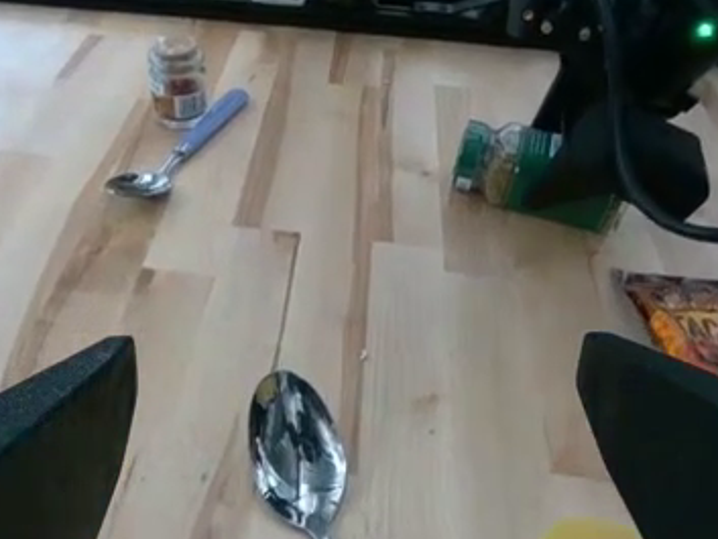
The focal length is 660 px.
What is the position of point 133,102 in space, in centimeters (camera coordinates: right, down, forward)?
(-17.4, -12.9, 48.9)

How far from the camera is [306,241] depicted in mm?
402

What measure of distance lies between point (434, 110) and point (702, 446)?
0.461m

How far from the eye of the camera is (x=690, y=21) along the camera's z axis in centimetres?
32.7

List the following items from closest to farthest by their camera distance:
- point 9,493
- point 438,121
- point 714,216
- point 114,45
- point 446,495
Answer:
1. point 9,493
2. point 446,495
3. point 714,216
4. point 438,121
5. point 114,45

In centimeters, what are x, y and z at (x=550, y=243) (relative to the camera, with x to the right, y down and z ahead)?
(11.8, -1.7, 42.2)

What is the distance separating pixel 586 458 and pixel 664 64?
199 millimetres

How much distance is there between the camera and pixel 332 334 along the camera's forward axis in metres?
0.353

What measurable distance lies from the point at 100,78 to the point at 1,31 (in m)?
0.130

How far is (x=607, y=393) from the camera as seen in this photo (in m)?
0.103

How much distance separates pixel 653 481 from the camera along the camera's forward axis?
93mm

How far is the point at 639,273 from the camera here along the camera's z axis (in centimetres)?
40.9

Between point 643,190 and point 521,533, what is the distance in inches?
6.54

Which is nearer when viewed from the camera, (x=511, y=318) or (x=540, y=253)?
(x=511, y=318)

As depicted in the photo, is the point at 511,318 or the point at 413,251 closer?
the point at 511,318

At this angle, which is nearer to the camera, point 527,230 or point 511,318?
point 511,318

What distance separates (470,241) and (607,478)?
0.160 metres

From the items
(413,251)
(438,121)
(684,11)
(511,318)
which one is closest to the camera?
(684,11)

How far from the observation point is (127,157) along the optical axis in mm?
442

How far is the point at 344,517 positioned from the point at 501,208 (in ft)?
0.774

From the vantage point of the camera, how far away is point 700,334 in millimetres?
363

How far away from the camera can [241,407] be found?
1.035ft

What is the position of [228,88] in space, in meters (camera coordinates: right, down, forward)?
(-0.105, -0.145, 0.516)
